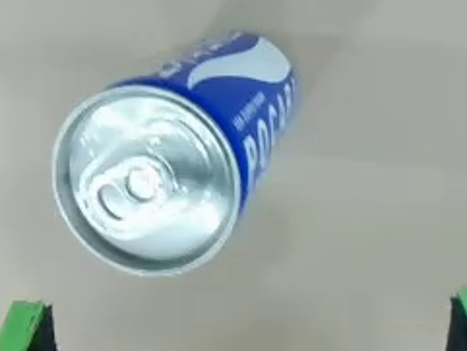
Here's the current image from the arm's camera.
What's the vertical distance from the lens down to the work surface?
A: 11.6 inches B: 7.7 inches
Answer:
A: 11.6 inches
